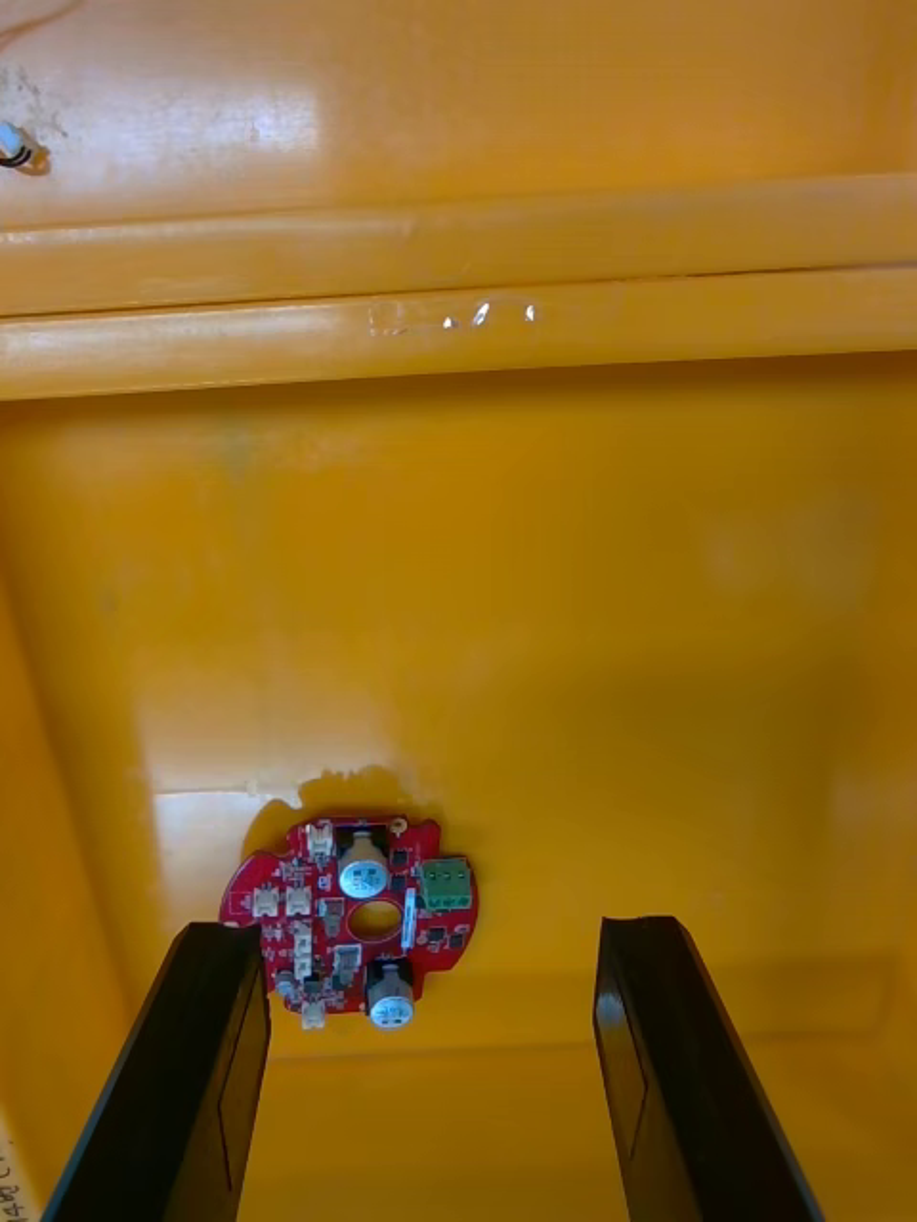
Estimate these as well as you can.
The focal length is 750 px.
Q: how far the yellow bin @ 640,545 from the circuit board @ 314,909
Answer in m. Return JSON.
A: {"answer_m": 0.164}
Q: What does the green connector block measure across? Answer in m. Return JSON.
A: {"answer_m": 0.017}
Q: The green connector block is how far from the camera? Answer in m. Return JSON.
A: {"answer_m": 0.258}
